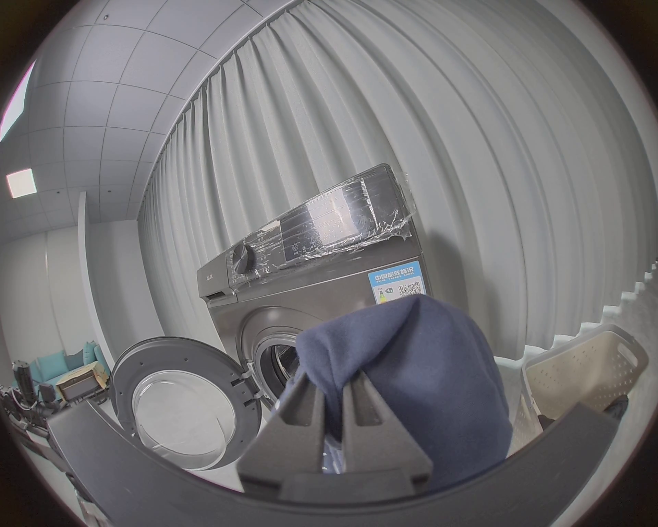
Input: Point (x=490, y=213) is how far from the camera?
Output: 538 millimeters
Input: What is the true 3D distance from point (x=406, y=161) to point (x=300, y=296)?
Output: 712 millimeters
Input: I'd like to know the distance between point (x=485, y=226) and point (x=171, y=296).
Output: 3220 millimeters
